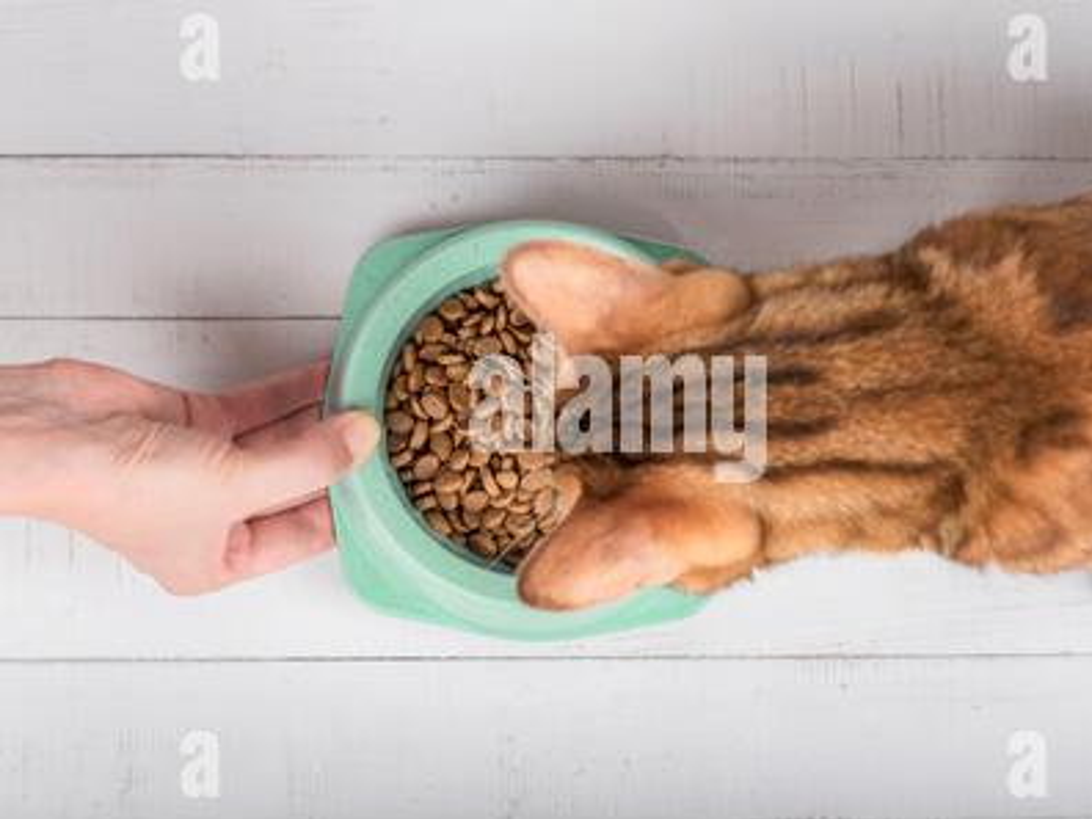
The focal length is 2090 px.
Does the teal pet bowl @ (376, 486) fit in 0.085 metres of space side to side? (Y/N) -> N.
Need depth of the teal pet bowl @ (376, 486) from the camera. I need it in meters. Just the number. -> 0.855
